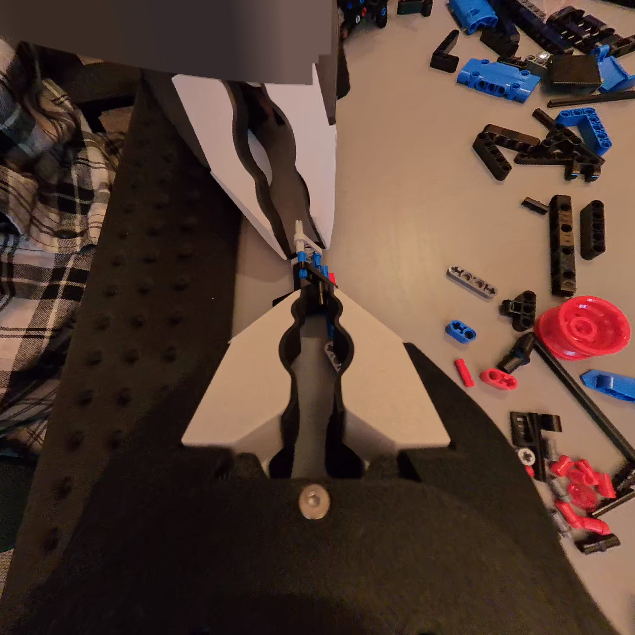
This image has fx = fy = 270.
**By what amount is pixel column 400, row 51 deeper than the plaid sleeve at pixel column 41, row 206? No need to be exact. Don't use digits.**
Six centimetres.

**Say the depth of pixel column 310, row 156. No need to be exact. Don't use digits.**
Fourteen centimetres.

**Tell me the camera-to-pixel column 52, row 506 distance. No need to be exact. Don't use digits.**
Thirteen centimetres.

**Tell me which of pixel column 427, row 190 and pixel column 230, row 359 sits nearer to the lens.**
Pixel column 230, row 359.

